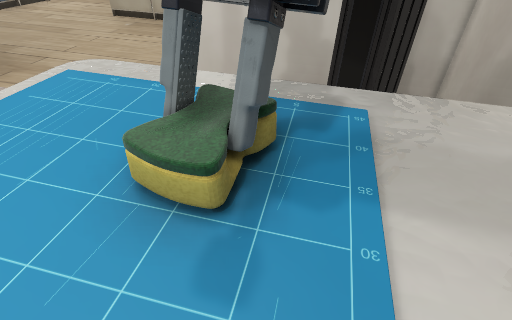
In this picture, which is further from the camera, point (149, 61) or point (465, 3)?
point (149, 61)

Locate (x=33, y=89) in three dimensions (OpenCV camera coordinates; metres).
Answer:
(-0.222, -0.070, 0.295)

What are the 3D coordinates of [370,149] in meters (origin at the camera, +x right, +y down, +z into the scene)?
(0.089, -0.008, 0.229)

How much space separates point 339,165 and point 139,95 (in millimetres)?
204

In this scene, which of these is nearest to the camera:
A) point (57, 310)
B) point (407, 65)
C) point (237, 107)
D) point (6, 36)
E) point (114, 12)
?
point (57, 310)

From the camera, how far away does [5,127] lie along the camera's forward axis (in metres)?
0.236

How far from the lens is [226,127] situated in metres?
0.177

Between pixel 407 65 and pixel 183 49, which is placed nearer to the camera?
pixel 183 49

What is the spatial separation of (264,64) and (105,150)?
5.27 inches

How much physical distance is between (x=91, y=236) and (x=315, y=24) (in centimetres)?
139.0

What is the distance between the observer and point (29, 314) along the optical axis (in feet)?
0.400

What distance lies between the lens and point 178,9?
0.171 metres

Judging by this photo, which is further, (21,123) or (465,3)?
(465,3)

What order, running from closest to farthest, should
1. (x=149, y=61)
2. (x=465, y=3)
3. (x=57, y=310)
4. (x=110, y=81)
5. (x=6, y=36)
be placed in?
(x=57, y=310), (x=110, y=81), (x=465, y=3), (x=149, y=61), (x=6, y=36)

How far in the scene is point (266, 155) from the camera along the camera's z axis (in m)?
0.218

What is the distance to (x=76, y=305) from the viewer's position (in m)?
0.126

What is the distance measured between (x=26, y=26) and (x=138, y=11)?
1.243 metres

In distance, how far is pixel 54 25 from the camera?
3.427 meters

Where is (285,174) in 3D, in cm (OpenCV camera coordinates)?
(2.0, 1.0, 20.1)

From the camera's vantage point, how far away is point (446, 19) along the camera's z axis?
3.977ft

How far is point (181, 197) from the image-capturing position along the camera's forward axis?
0.167 metres

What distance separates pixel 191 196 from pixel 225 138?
0.037 metres

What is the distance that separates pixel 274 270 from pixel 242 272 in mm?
15
